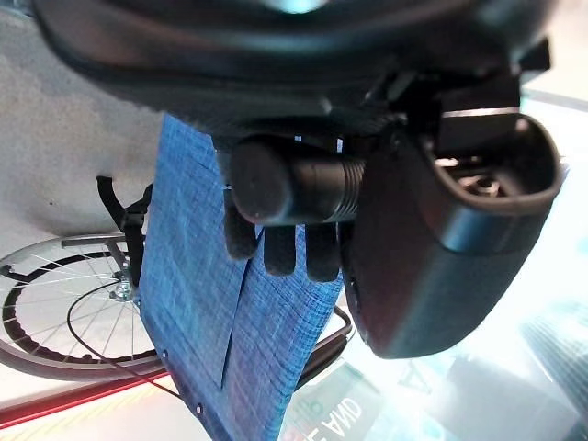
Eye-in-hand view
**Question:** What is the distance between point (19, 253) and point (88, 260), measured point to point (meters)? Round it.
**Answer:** Approximately 0.13 meters.

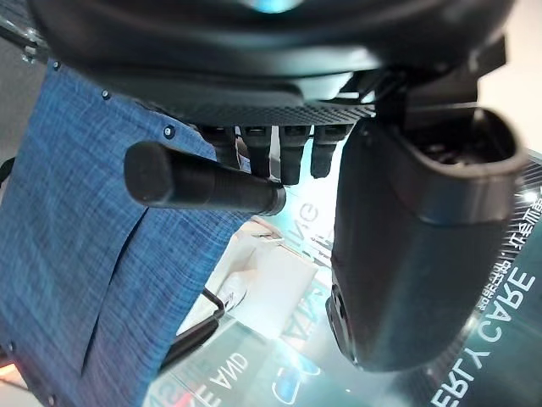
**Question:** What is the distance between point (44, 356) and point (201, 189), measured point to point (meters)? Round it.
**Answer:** Approximately 0.45 meters.

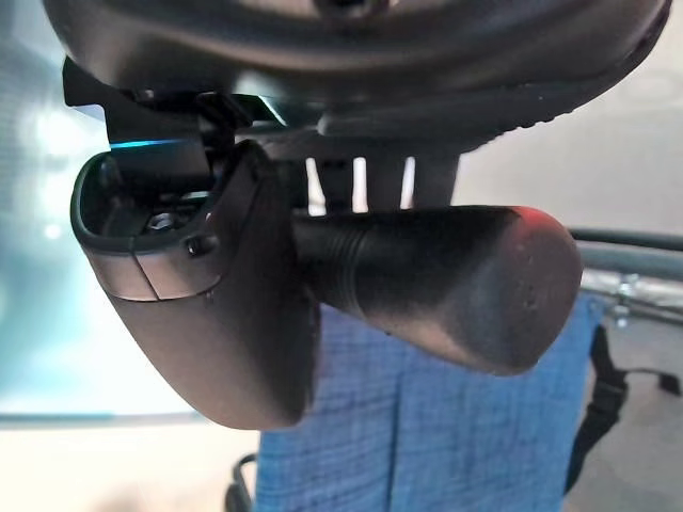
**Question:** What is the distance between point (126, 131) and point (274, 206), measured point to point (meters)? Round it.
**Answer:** Approximately 0.03 meters.

